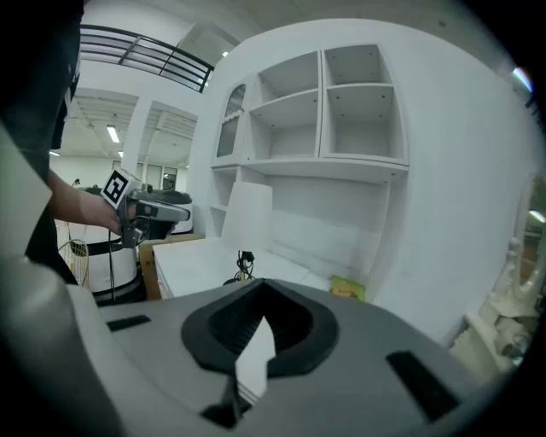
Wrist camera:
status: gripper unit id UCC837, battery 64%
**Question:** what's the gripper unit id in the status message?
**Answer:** the gripper unit id is UCC837.

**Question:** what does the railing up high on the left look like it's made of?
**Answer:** dark painted metal

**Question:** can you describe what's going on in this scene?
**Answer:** it's a wide fisheye view of a bright indoor space with a white desk and built-in shelves against a white wall. a person on the left is holding a device with a black and white marker on it, and a white shaded lamp stands on the desk. part of the grey gripper fills the bottom of the view.

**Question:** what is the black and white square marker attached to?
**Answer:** the handheld device the person is holding

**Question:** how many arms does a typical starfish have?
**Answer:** a typical starfish has five arms.

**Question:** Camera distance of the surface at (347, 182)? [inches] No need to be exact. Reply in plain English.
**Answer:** It's about 23 inches away.

